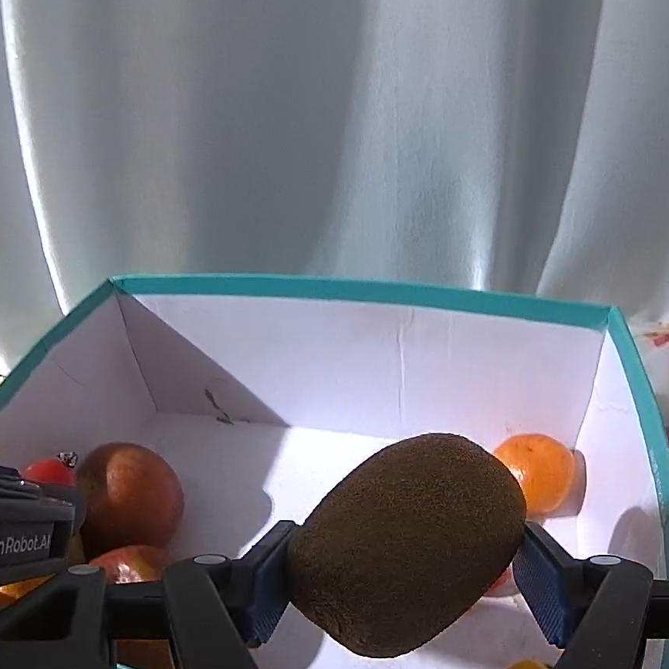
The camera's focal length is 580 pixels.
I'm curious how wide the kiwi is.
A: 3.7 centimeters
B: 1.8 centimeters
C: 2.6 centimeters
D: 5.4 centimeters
D
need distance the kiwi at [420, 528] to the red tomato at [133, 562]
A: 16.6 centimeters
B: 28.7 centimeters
A
